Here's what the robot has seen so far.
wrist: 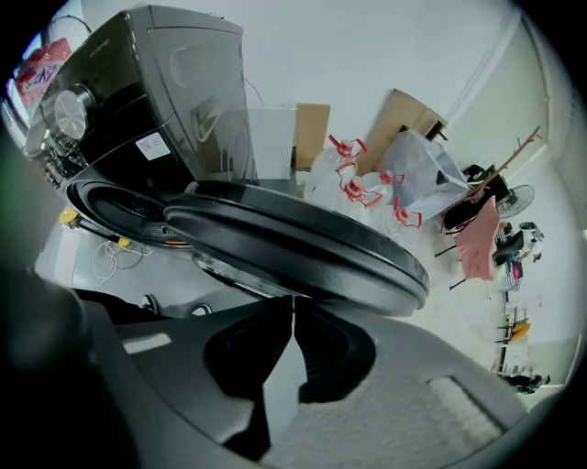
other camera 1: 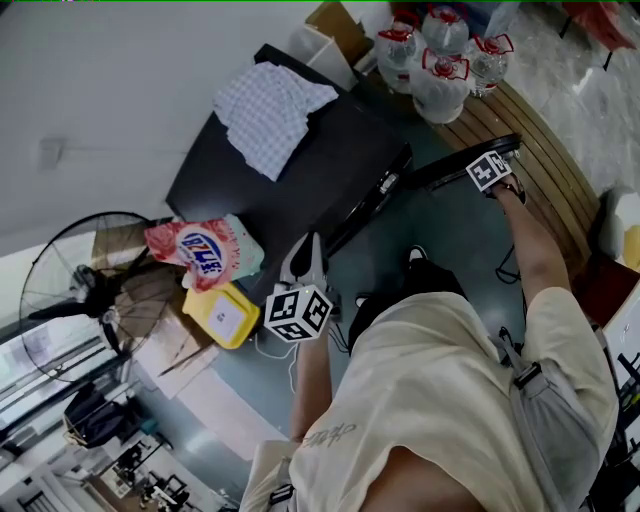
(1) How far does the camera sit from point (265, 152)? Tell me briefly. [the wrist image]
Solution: Somewhere near 0.695 meters.
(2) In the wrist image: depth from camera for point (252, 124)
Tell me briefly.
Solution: Depth: 0.535 meters.
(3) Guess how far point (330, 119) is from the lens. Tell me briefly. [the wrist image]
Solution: Point (330, 119) sits about 0.698 meters away.
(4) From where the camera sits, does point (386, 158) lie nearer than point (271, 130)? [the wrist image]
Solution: no
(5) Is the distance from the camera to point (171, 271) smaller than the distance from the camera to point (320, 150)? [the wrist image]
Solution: yes
